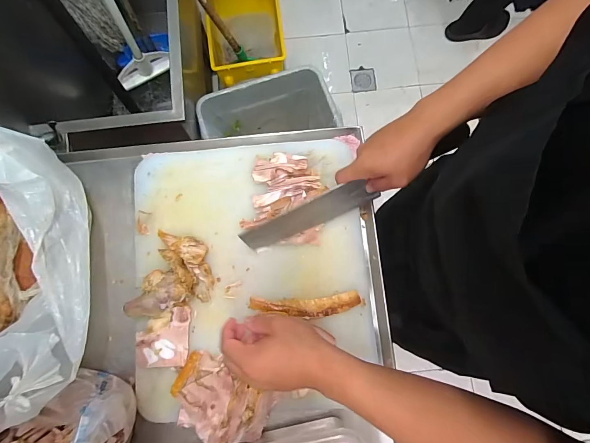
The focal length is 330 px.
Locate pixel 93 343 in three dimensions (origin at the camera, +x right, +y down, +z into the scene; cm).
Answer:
(-30.3, 18.4, 49.4)

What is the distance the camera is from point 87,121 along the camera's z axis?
27.74 inches

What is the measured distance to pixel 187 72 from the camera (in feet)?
3.694

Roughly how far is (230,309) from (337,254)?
0.179 meters

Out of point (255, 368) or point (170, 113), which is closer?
point (255, 368)

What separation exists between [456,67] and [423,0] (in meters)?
0.381

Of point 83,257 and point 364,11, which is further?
point 364,11

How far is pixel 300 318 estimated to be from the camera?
1.568 ft

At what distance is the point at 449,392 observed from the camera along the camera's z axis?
0.324 meters

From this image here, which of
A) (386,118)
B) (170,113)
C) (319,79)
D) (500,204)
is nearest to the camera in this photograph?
(500,204)

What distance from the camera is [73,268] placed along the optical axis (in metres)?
0.434

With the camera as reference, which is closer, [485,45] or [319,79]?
[319,79]

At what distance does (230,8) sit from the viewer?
1.288 m

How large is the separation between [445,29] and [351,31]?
0.418m

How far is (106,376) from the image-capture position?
45.6 cm

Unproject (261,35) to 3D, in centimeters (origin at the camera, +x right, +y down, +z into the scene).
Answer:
(-13.5, -75.2, 133.7)

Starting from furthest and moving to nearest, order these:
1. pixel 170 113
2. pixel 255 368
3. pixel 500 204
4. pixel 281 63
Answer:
1. pixel 281 63
2. pixel 170 113
3. pixel 255 368
4. pixel 500 204

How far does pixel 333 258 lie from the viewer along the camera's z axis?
49.6cm

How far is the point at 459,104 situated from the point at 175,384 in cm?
50.2

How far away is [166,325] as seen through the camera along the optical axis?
1.558 ft

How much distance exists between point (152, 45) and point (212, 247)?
0.779 meters

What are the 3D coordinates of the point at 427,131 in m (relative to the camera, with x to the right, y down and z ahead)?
(0.149, -0.101, 0.371)

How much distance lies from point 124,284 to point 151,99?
0.747 meters
